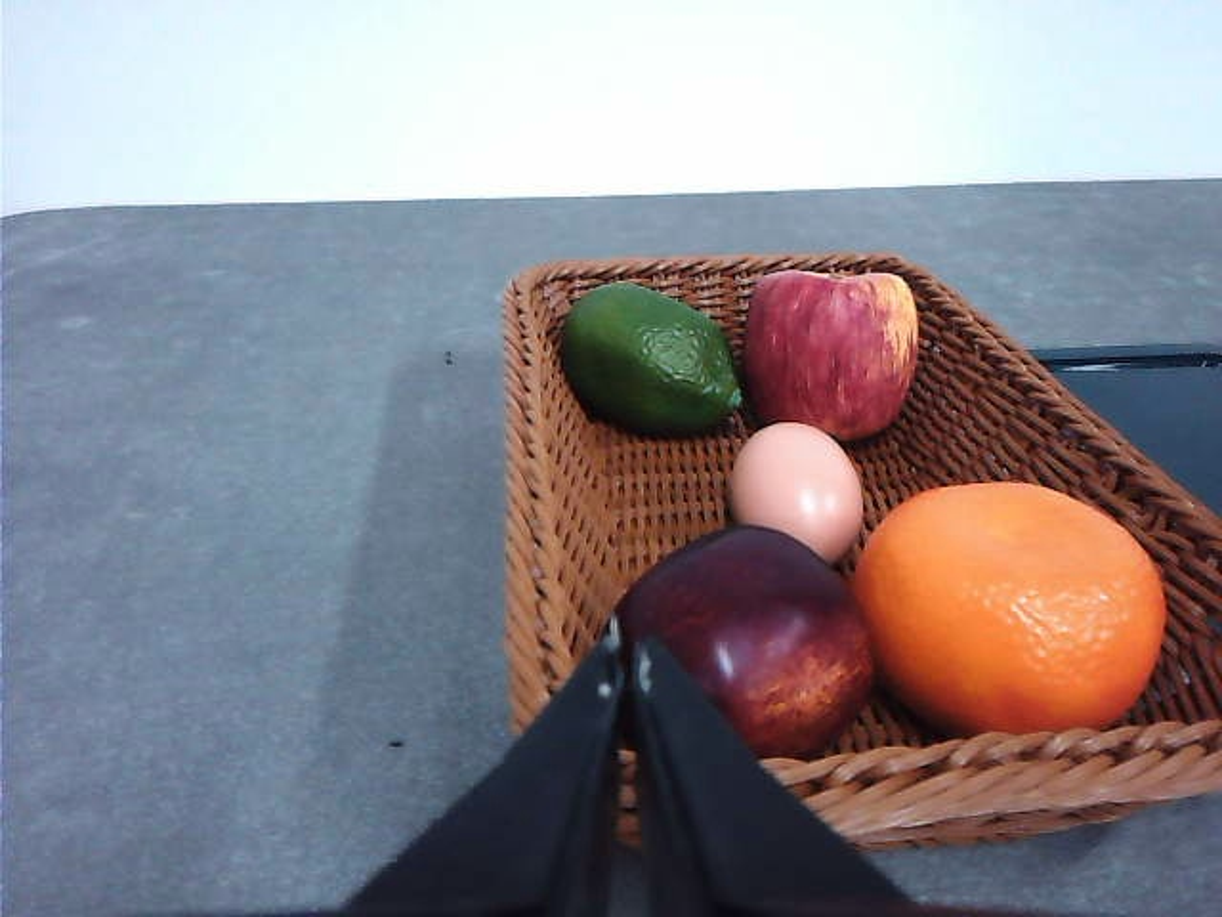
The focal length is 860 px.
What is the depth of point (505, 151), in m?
0.689
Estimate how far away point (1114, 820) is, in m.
0.232
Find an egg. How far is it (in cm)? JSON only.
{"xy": [797, 488], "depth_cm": 28.1}
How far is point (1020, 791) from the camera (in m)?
0.168
